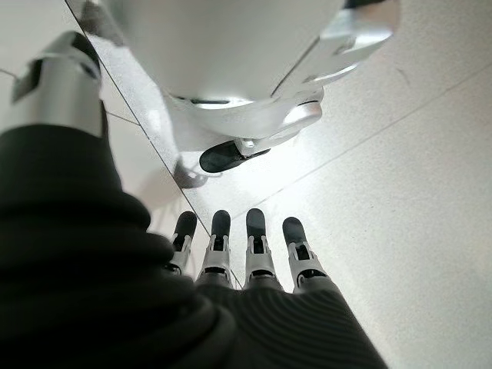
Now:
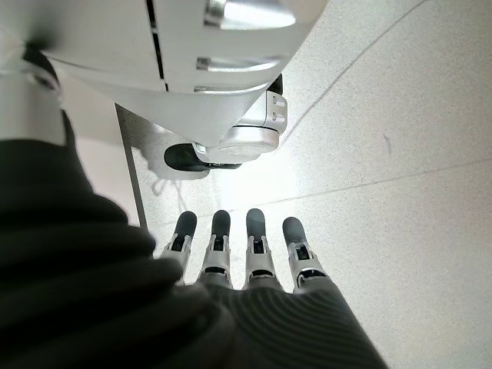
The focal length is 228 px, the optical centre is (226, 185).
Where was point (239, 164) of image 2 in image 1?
[270, 149]
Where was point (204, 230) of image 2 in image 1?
hidden
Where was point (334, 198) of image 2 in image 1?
[369, 146]
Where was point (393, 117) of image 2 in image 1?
[401, 48]
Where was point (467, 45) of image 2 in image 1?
out of view
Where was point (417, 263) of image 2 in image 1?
[469, 178]
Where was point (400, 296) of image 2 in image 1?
[463, 214]
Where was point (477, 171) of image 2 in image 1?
out of view
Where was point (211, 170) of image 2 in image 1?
[243, 163]
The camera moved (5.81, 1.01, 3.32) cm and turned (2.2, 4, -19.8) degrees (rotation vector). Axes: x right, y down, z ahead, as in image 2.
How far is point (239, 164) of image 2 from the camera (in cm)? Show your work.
Same point in image 1: (270, 149)
Lens distortion: small
Corrected for the turn = (270, 149) rotated by (-2.2, -4, 19.8) degrees = (262, 172)
Parallax in x = 262 - 239 = 23 px
Pixels from centre = 262 - 226 = 36 px
Depth = (focal length * move right - pixels from centre * move ahead) / parallax = (228 * 5.81 - 36 * 3.32) / 23 = (1324.68 - 119.52) / 23 = 1205.16 / 23 = 52.4 cm
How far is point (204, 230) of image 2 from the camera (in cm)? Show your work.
Same point in image 1: hidden, so can't triangulate
Depth by eye ≈ 52.2 cm
